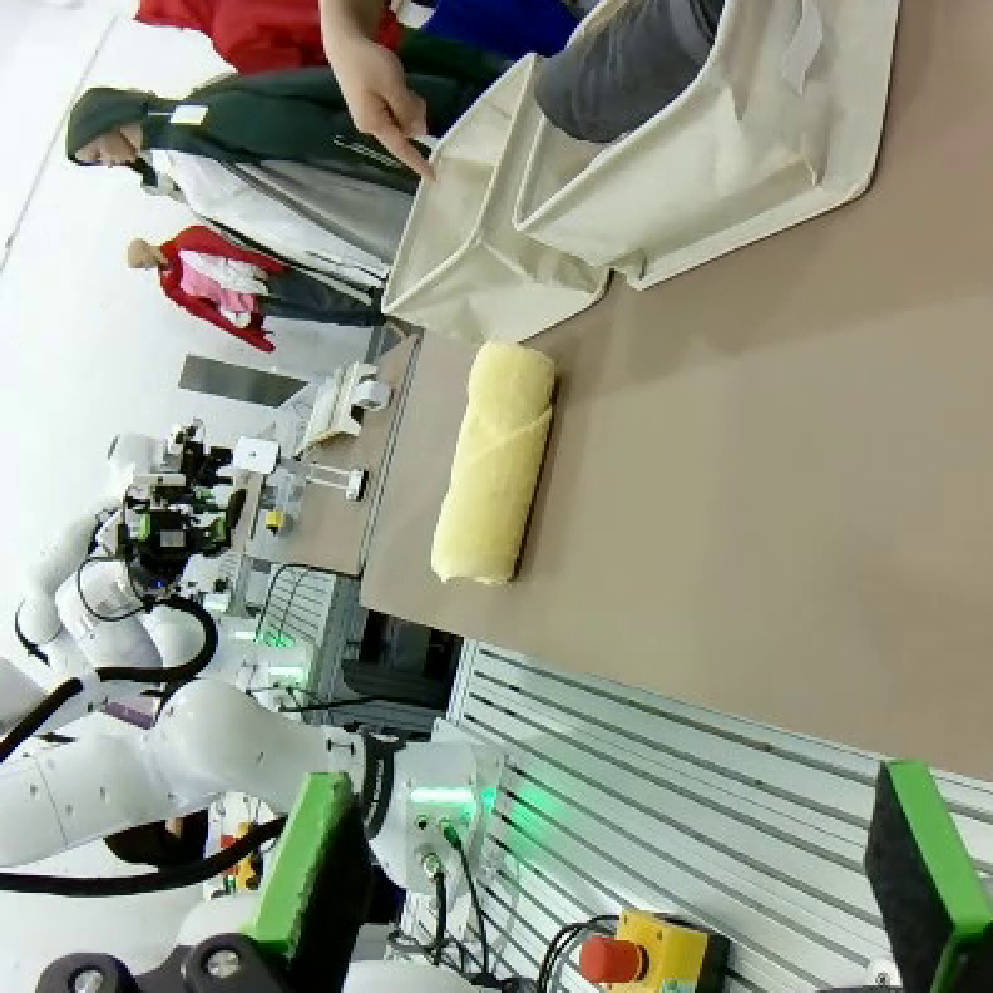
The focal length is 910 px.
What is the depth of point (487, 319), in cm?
90.2
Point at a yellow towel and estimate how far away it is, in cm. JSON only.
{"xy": [497, 465], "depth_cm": 78.5}
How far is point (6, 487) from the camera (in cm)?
382.9
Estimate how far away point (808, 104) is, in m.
0.50
